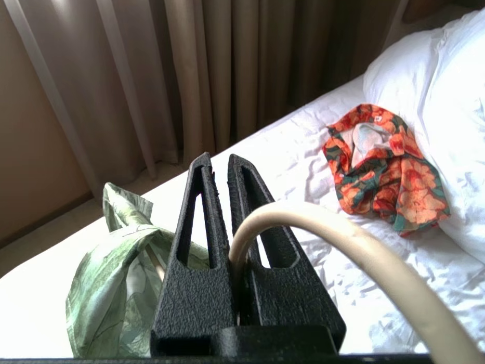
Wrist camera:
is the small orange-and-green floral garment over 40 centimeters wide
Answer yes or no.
no
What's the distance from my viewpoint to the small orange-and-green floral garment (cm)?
approximately 85.9 centimeters
